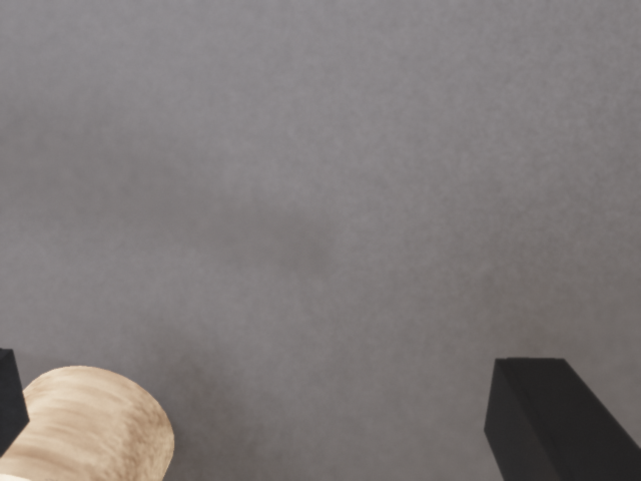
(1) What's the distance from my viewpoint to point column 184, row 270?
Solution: 109 mm.
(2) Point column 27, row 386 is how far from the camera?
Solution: 123 mm.
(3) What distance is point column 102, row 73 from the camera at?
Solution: 95 mm.
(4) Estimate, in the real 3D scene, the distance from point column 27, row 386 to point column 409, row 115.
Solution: 110 mm.
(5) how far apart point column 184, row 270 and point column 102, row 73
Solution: 42 mm.
